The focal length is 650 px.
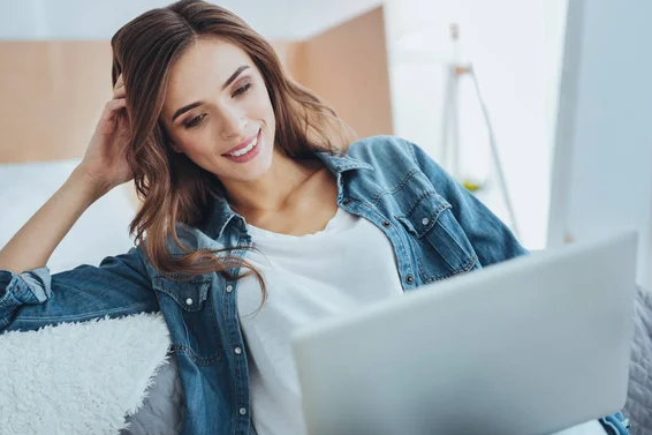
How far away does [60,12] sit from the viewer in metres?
2.18

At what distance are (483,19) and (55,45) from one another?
5.19ft

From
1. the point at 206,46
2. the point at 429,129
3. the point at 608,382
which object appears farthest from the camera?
the point at 429,129

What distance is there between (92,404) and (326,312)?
384 millimetres

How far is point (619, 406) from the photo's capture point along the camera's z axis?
0.71m

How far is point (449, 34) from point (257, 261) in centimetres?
198

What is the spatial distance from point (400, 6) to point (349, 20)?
442 mm

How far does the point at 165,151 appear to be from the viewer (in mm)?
1212

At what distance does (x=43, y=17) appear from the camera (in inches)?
84.5

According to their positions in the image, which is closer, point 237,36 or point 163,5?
point 237,36

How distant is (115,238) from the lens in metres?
1.79

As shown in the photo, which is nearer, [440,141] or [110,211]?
[110,211]

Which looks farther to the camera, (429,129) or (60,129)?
(429,129)

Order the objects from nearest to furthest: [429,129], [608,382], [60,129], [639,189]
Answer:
[608,382] < [639,189] < [60,129] < [429,129]

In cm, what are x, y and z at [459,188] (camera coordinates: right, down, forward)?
(26, -6, 126)

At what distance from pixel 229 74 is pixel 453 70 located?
1.81 m

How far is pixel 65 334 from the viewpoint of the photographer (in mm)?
1022

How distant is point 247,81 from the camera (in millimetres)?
1174

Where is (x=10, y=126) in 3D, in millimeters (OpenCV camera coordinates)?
(-1002, -290, 2067)

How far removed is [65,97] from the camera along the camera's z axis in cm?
217

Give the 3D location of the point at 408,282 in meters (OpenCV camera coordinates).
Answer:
(0.14, 0.11, 1.13)

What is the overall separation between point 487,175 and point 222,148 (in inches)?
73.9

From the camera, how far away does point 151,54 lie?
3.62ft
